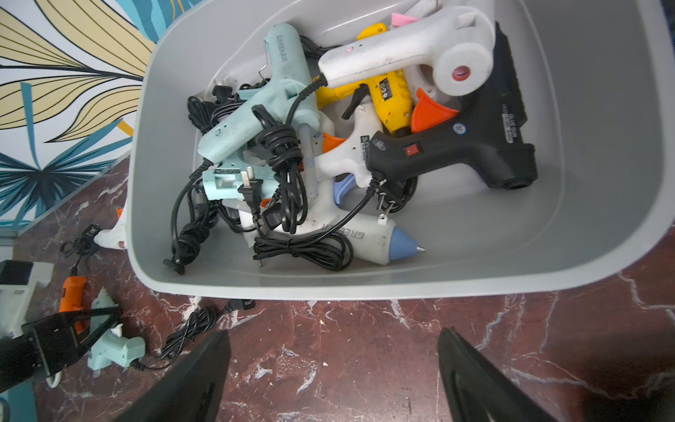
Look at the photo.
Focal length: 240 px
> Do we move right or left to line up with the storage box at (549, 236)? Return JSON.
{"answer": "right"}
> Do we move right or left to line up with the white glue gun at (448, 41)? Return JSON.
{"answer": "right"}
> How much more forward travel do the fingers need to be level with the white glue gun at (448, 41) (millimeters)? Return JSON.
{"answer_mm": 147}
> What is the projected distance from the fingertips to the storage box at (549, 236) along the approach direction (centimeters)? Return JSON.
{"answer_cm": 9.7}
